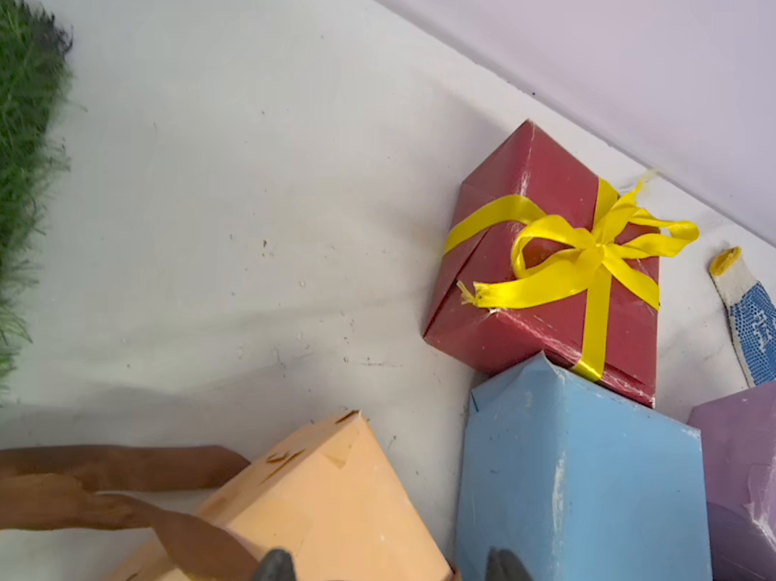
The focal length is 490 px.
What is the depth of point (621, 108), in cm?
50.6
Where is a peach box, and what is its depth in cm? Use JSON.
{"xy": [331, 512], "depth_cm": 19.4}
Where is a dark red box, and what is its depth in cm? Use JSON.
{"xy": [535, 316], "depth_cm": 26.8}
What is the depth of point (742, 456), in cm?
36.0
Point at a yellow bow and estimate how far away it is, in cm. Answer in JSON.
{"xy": [588, 257], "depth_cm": 28.6}
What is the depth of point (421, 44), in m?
0.398
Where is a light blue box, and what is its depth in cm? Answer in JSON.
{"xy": [581, 527], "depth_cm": 24.0}
